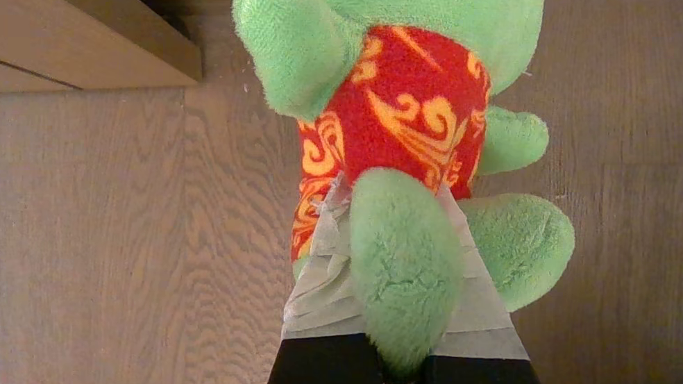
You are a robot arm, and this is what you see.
Point (157,269) has a depth from the camera of 60.6 centimetres.
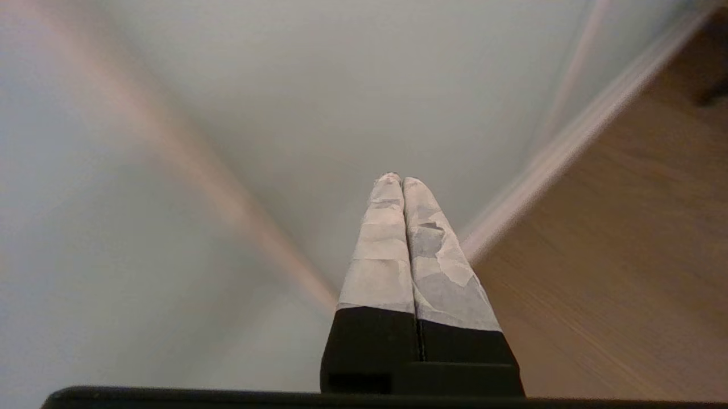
Point (696,237) has a depth from the camera of 94.9 centimetres.
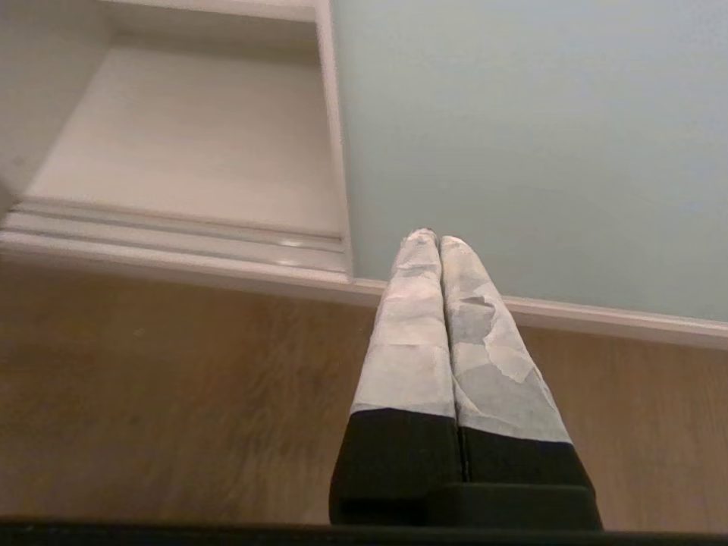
Point (572,324) has a depth from the camera of 91.0 centimetres.
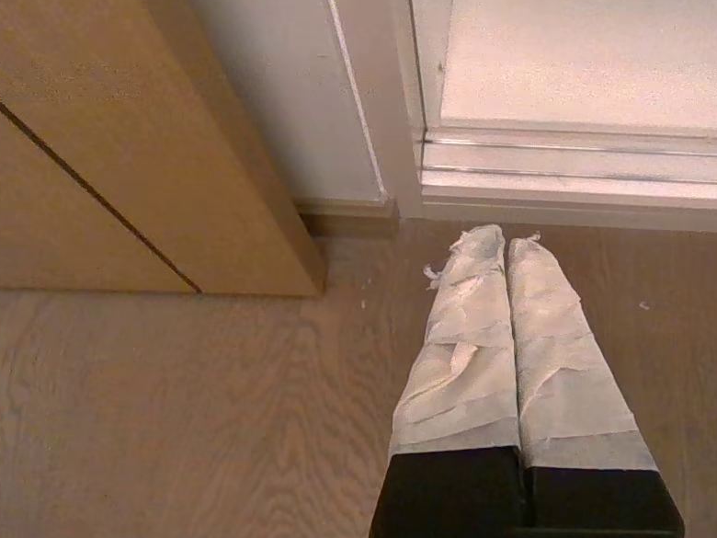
Point (96,392) has a depth from the camera of 80.5 centimetres.
